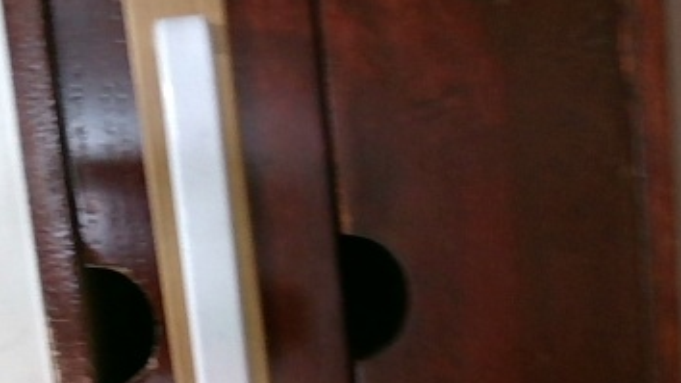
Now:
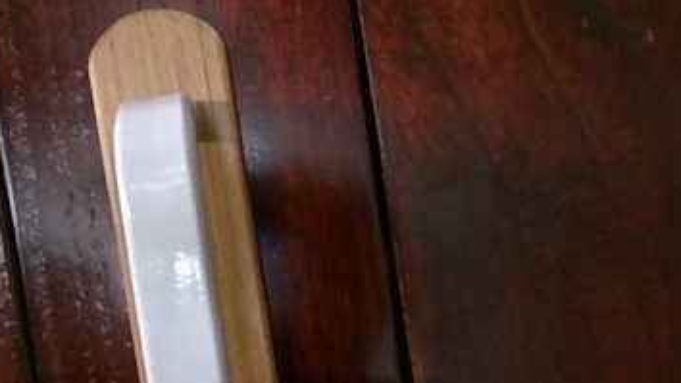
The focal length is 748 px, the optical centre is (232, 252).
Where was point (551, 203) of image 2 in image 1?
[435, 106]
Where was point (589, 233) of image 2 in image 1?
[459, 128]
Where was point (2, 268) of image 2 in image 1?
[54, 138]
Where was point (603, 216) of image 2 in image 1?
[468, 117]
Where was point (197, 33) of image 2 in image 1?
out of view
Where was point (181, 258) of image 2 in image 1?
[201, 122]
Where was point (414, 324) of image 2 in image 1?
[343, 185]
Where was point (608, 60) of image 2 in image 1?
[476, 12]
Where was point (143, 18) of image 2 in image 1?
out of view
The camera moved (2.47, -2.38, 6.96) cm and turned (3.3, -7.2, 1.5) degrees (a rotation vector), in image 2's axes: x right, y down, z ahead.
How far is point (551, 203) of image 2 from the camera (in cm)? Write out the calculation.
Match in image 1: (435, 106)
Lens distortion: small
Without the rotation = (435, 106) rotated by (-3.3, 7.2, -1.5) degrees = (534, 138)
Disparity in y = 138 - 203 = -65 px
Pixels from centre = 138 - 252 = -114 px
Depth = (focal length * move down - pixels from centre * move ahead) / disparity = (748 * (-2.38) - (-114) * 6.96) / (-65) = (-1780.24 - (-793.44)) / (-65) = -986.8 / (-65) = 15.2 cm
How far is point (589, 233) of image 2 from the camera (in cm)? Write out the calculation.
Match in image 1: (459, 128)
Lens distortion: small
Without the rotation = (459, 128) rotated by (-3.3, 7.2, -1.5) degrees = (561, 160)
Disparity in y = 160 - 233 = -73 px
Pixels from centre = 160 - 252 = -92 px
Depth = (focal length * move down - pixels from centre * move ahead) / disparity = (748 * (-2.38) - (-92) * 6.96) / (-73) = (-1780.24 - (-640.32)) / (-73) = -1139.92 / (-73) = 15.6 cm
